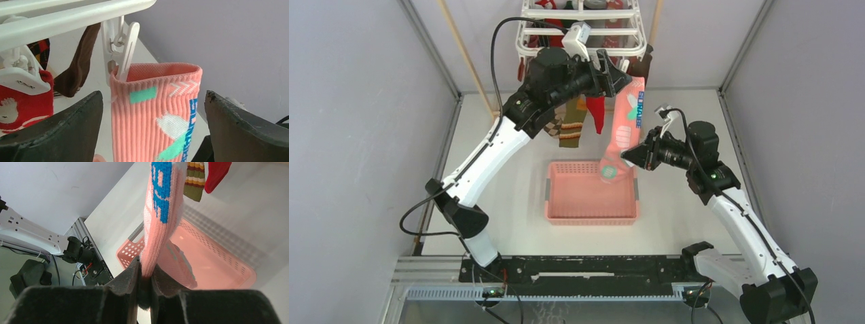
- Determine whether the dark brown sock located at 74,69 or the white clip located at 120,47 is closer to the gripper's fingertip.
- The white clip.
